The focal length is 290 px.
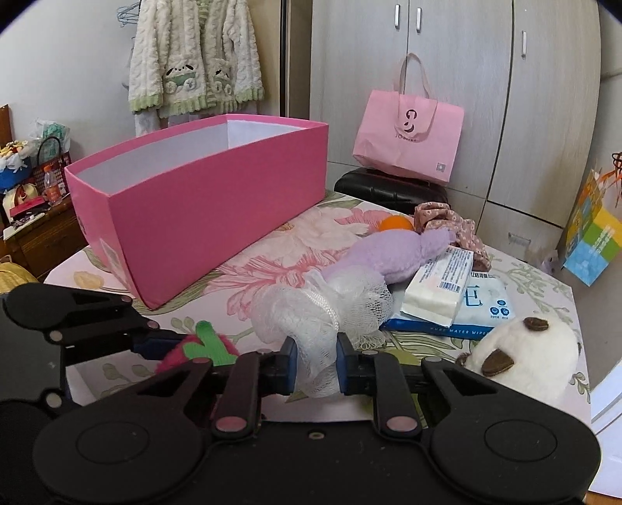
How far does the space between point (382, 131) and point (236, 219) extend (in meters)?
0.722

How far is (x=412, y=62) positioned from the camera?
0.718 meters

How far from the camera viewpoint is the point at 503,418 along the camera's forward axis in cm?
5.0

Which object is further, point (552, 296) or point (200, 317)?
point (552, 296)

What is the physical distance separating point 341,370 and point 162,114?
111.4cm

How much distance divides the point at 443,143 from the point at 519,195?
358 mm

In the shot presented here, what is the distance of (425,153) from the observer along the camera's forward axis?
76.1cm

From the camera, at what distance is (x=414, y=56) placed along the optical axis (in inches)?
27.62

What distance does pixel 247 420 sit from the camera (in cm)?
5.7

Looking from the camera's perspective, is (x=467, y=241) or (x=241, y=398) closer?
(x=241, y=398)

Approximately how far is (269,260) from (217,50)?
3.506ft

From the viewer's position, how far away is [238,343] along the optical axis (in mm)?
203

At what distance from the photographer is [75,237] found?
2.965ft

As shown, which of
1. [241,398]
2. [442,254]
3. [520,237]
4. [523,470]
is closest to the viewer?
[523,470]

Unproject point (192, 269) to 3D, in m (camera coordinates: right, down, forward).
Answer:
(-0.111, -0.005, 0.246)

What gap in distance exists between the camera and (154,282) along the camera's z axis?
0.700 feet

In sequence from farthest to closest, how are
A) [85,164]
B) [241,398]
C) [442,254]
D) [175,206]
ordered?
[85,164] → [442,254] → [175,206] → [241,398]

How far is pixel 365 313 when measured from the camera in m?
0.150

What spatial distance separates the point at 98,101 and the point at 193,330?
156.0cm

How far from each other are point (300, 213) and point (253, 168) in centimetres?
11.7

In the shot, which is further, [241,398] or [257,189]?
[257,189]

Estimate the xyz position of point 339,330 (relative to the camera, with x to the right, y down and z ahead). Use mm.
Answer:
(12, 28, 145)

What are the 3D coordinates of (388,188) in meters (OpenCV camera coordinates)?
(0.220, -0.258, 0.822)
